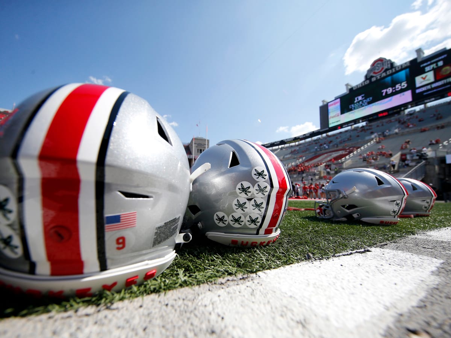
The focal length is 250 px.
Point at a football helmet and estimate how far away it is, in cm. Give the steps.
Pixel: (238, 194)
Endpoints: (232, 245), (243, 139)
Span in the image = sqrt((243 - 232)^2 + (245 - 139)^2) = 107 px
True span ≈ 21.6 cm
Depth = focal length * true span / span in the image = 250 * 21.6 / 107 = 50.5 cm
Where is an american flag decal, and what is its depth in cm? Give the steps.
Pixel: (120, 221)
Endpoints: (105, 224), (135, 218)
Span in the image = sqrt((135 - 105)^2 + (224 - 218)^2) = 31 px
True span ≈ 3.8 cm
Depth = focal length * true span / span in the image = 250 * 3.8 / 31 = 30.6 cm
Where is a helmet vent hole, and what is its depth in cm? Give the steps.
Pixel: (133, 195)
Endpoints: (118, 191), (151, 197)
Span in the image = sqrt((151 - 118)^2 + (197 - 191)^2) = 34 px
True span ≈ 4.3 cm
Depth = focal length * true span / span in the image = 250 * 4.3 / 34 = 31.6 cm
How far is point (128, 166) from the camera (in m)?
0.312
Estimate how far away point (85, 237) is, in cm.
28.9
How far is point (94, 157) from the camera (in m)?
0.287
